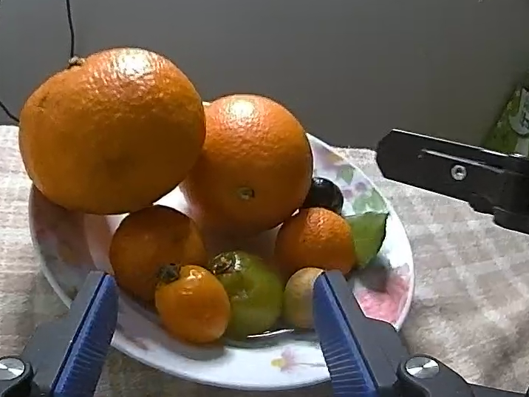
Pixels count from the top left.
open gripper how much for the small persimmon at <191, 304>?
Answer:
I'd estimate 2.5 cm.
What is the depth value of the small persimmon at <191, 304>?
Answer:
The camera is 14.9 cm from the small persimmon at <191, 304>.
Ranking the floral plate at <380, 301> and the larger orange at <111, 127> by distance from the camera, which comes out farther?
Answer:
The floral plate is the farther one.
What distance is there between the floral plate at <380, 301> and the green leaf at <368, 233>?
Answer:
3.1 cm
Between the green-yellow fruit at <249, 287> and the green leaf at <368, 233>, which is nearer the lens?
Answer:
The green-yellow fruit is the nearer one.
